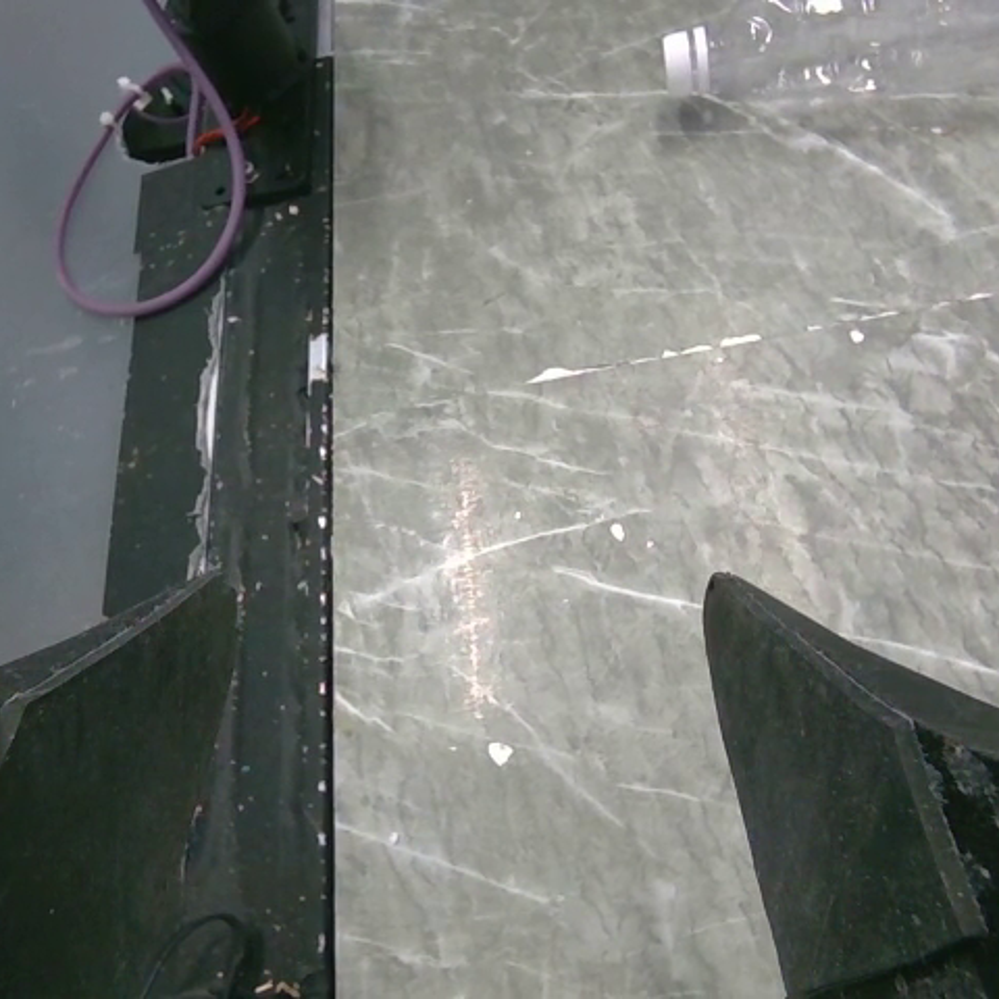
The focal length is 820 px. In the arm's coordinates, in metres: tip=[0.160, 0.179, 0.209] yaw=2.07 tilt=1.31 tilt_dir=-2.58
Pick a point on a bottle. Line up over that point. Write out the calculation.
Bottle: at (737, 57)
Going straight down, the gripper lands at: (592, 745)
Error right in the picture ≈ 0.090 m
Error up in the picture ≈ 0.316 m
Picture right, in the arm's axes = (cos(yaw), sin(yaw)) = (cos(2.07), sin(2.07)) = (-0.479, 0.878)
Picture up, in the arm's axes = (-sin(yaw), cos(yaw)) = (-0.878, -0.479)
Move = error right * picture right + error up * picture up = 0.090 * (-0.479, 0.878) + 0.316 * (-0.878, -0.479) = (-0.321, -0.072) m
Target = tip + move = (0.160, 0.179) + (-0.321, -0.072) = (-0.161, 0.107) m
Length of the move = sqrt((-0.321)^2 + (-0.072)^2) = 0.329 m
Lined up before the move (within 0.02 m)? 0.329 >= 0.02, so no
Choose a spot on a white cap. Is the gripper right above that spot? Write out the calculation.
White cap: at (685, 46)
Going straight down, the gripper lands at: (592, 745)
Error right in the picture ≈ 0.066 m
Error up in the picture ≈ 0.326 m
Picture right, in the arm's axes = (cos(yaw), sin(yaw)) = (cos(2.07), sin(2.07)) = (-0.479, 0.878)
Picture up, in the arm's axes = (-sin(yaw), cos(yaw)) = (-0.878, -0.479)
Move = error right * picture right + error up * picture up = 0.066 * (-0.479, 0.878) + 0.326 * (-0.878, -0.479) = (-0.318, -0.098) m
Target = tip + move = (0.160, 0.179) + (-0.318, -0.098) = (-0.158, 0.081) m
Length of the move = sqrt((-0.318)^2 + (-0.098)^2) = 0.333 m
Lined up (within 0.02 m)? 0.333 >= 0.02, so no
